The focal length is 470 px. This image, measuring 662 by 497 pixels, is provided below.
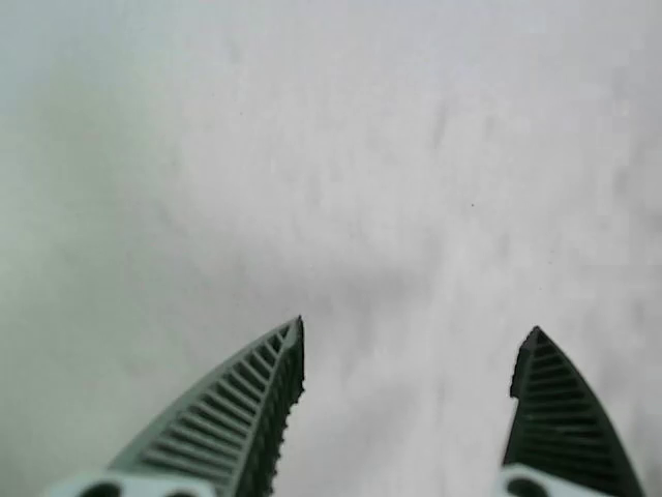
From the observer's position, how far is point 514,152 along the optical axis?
0.15 meters

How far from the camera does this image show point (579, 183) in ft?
0.50

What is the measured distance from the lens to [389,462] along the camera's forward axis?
5.85 inches

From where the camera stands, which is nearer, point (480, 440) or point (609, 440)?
point (609, 440)

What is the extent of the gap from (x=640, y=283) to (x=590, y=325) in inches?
0.82

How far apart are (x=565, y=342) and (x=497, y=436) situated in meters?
0.04

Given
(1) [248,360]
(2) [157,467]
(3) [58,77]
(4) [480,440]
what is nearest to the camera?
(2) [157,467]

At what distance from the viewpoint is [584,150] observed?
152 mm

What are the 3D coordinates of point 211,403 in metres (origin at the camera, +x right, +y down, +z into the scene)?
(-0.021, 0.031, 0.092)

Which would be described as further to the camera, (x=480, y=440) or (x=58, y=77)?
(x=58, y=77)

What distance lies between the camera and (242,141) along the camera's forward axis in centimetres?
16.1

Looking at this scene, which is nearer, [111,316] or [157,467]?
[157,467]

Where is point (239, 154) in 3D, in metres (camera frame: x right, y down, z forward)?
(-0.028, -0.030, 0.161)

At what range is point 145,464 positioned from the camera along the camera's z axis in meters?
0.08

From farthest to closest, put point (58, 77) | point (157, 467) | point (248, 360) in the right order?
point (58, 77) > point (248, 360) > point (157, 467)

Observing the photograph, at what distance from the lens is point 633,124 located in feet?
0.50

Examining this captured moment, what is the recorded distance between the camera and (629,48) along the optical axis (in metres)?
0.15

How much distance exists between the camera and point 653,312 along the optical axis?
0.481ft

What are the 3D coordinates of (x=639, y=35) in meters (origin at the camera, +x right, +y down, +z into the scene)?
(0.105, -0.068, 0.154)

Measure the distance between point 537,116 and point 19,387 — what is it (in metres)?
0.20

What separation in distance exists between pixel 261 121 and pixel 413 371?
9.7 centimetres

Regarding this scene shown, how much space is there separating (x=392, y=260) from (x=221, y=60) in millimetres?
91
